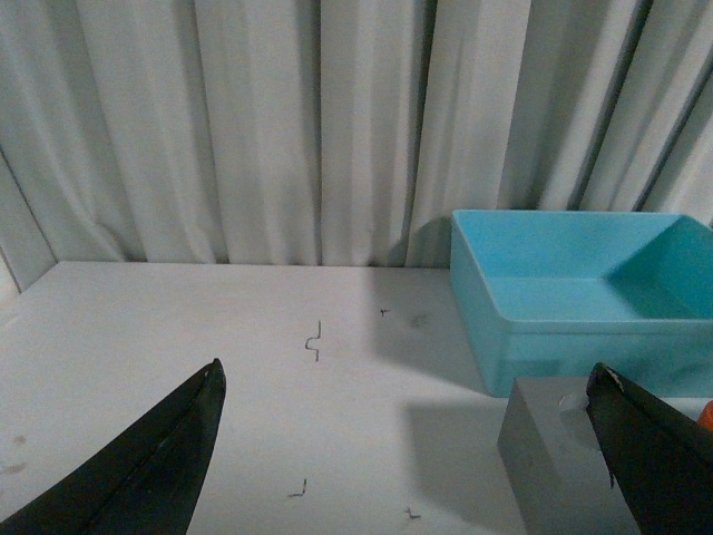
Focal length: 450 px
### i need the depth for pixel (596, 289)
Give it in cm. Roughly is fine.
60 centimeters.

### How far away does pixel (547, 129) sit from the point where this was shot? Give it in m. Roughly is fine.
0.54 meters.

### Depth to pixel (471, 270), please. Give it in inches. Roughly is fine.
19 inches.

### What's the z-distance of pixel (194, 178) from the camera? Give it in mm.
571 millimeters.

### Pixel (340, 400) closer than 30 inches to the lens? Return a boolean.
True

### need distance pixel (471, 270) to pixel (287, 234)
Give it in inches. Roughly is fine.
10 inches.

